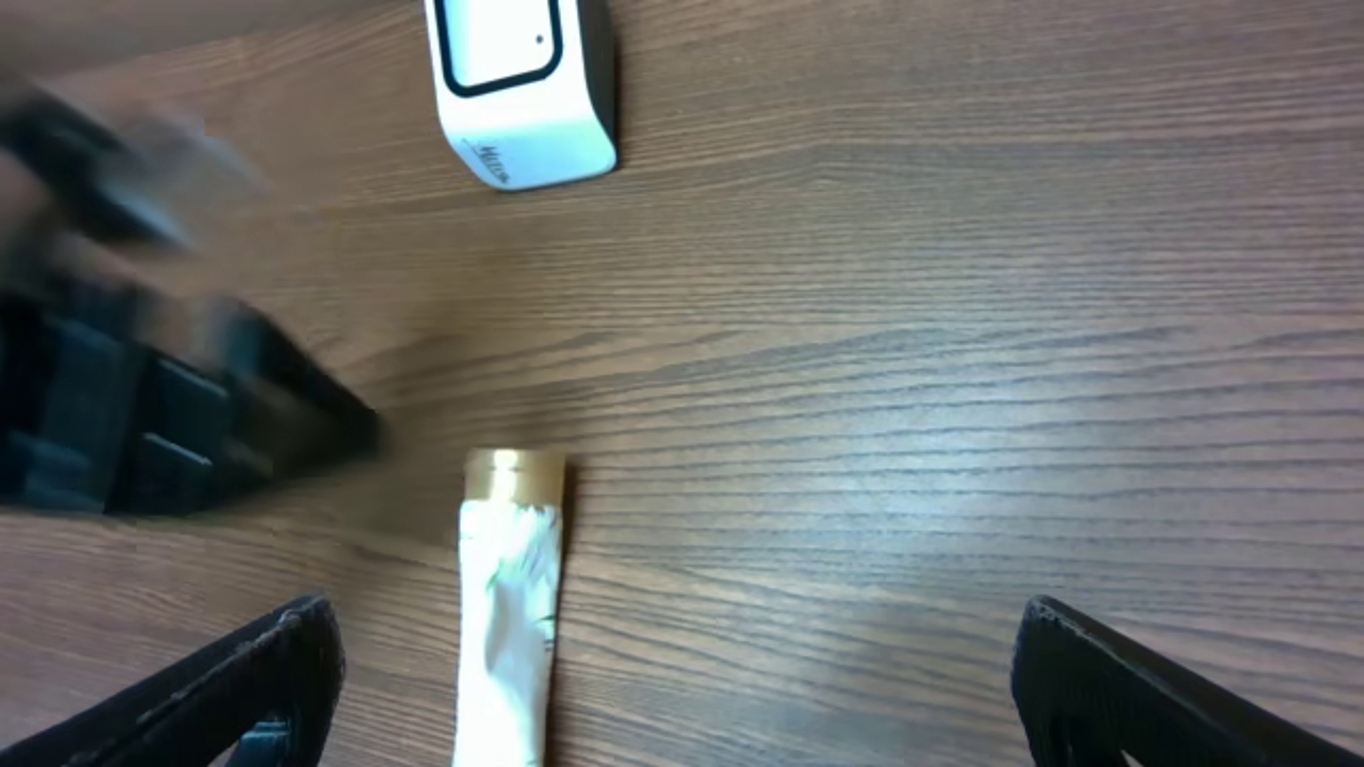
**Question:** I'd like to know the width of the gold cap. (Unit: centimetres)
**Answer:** 2.4

